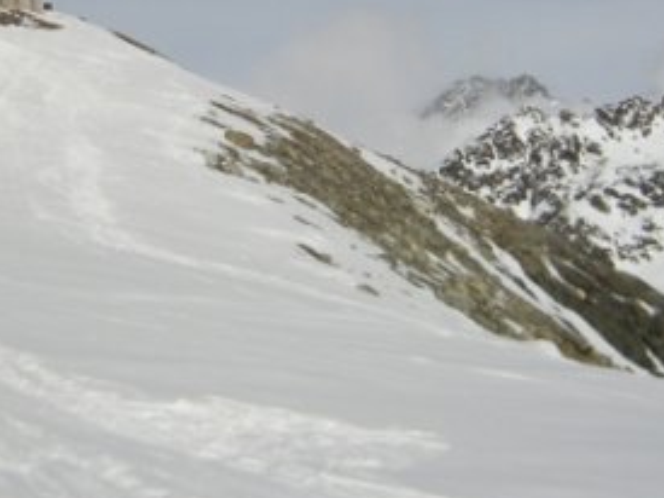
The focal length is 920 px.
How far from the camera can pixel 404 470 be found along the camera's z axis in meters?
7.76

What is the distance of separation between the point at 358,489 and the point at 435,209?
4454 centimetres

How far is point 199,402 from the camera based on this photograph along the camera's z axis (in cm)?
909

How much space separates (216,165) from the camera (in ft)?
120

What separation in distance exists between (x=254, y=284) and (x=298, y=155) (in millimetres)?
25777

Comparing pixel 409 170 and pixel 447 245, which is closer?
pixel 447 245

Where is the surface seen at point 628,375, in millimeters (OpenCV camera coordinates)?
(3911, 1635, 13594)

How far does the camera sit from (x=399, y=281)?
30.3m

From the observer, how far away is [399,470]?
7756 mm

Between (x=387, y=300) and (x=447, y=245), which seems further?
(x=447, y=245)

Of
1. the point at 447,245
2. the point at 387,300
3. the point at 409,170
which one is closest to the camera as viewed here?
the point at 387,300

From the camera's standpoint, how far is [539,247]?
5631 cm

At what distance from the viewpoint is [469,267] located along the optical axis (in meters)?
42.6

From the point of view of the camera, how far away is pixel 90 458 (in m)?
7.09

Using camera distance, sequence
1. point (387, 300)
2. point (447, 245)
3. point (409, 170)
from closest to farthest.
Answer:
point (387, 300) → point (447, 245) → point (409, 170)

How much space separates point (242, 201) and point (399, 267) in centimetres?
651

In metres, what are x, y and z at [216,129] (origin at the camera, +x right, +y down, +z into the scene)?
(-5.41, -5.62, 42.70)

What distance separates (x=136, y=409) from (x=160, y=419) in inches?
13.1

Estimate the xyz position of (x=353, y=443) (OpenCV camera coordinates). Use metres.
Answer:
(0.15, 1.66, 8.39)

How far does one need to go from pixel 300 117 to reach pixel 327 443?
4974cm

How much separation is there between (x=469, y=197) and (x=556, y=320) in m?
18.6

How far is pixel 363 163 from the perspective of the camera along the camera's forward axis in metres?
51.9
